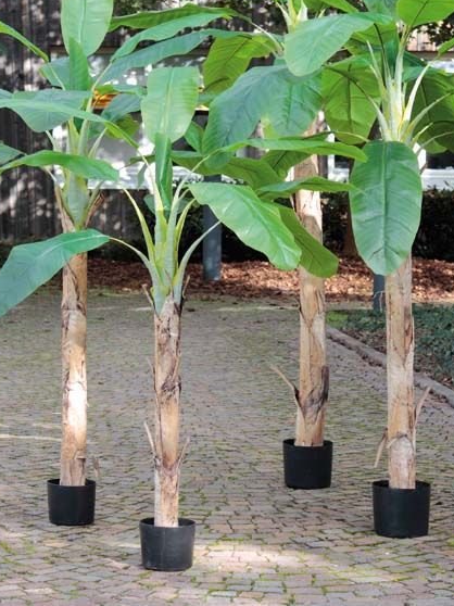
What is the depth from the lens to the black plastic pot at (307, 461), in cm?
640.6
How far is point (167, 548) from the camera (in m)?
5.00
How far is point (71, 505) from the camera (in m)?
5.65
